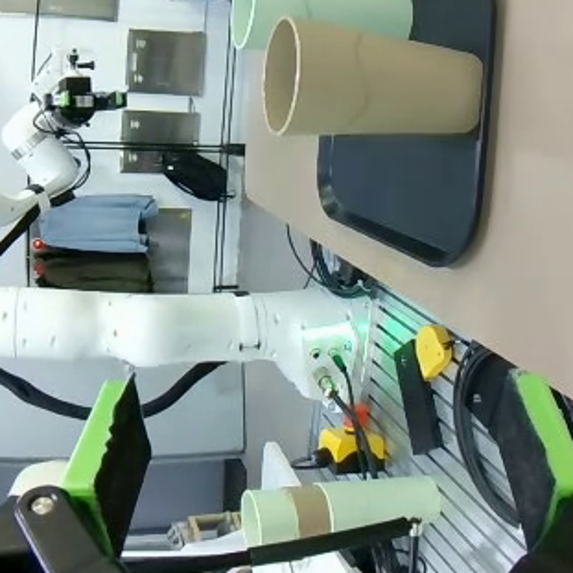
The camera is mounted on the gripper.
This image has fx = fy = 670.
open gripper how much for the tan cup at column 336, row 78? I need it in metres. Return JSON.
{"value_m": 0.072}

how long is the tan cup at column 336, row 78
I need it in metres. Return JSON.
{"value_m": 0.167}

The tray at column 406, row 192 and the tan cup at column 336, row 78: distance? I need it in metres. Return JSON.
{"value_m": 0.207}

What's nearer the camera in this picture, the tray or the tan cup at column 336, row 78? Return JSON.
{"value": "tan cup"}

